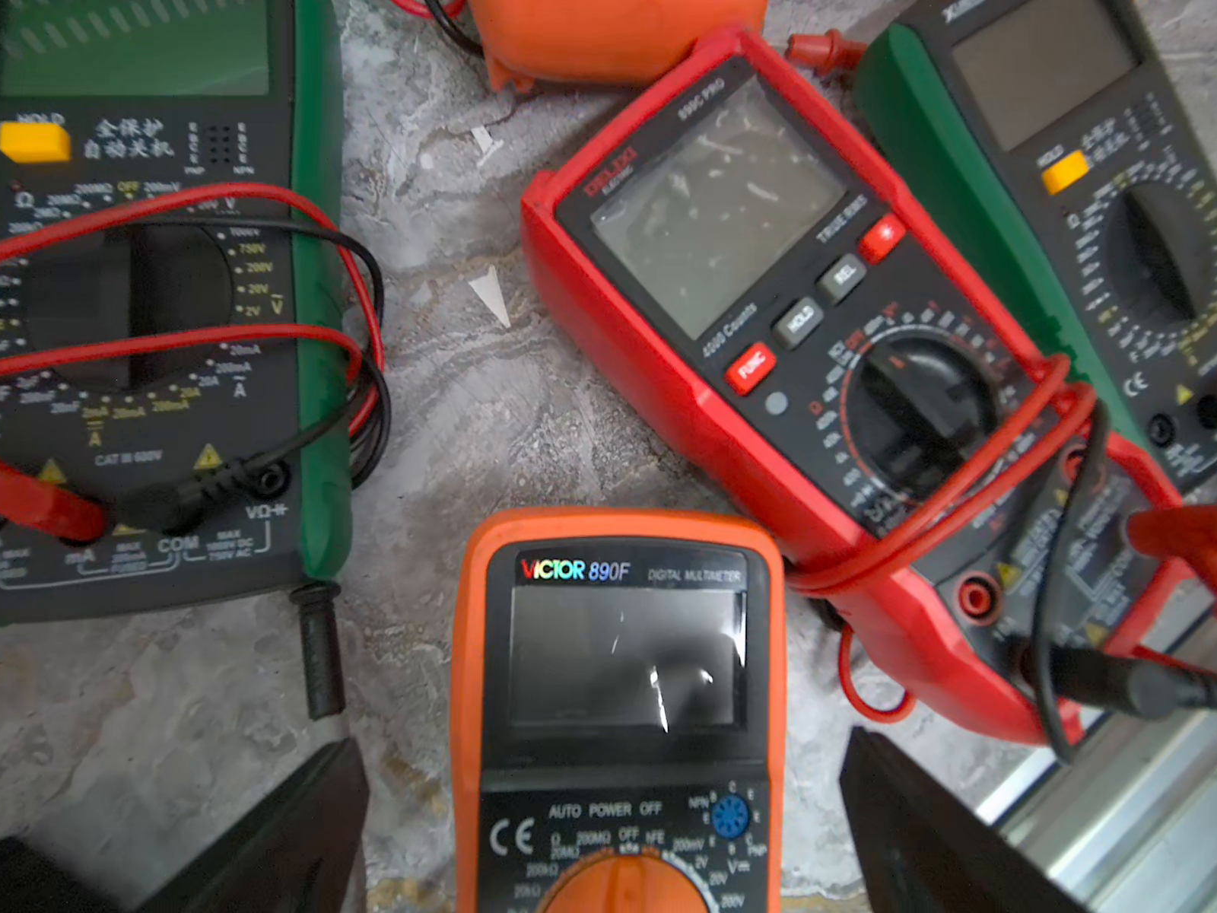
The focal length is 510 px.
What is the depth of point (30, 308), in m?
0.113
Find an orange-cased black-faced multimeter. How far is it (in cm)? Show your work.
Position in the image: (618, 622)
Endpoints: (451, 710), (785, 710)
Size in pixels = 785 - 451 = 334 px
Actual size ≈ 6.9 cm
Distance from the camera = focal length * actual size / size in pixels = 510 * 6.9 / 334 = 10.5 cm
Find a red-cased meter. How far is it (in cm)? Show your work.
Position in the image: (745, 271)
Endpoints: (611, 123), (1036, 592)
Size in pixels = sqrt((1036 - 611)^2 + (592 - 123)^2) = 633 px
Actual size ≈ 13.9 cm
Distance from the camera = focal length * actual size / size in pixels = 510 * 13.9 / 633 = 11.2 cm
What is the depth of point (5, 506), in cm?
9.7
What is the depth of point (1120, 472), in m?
0.124
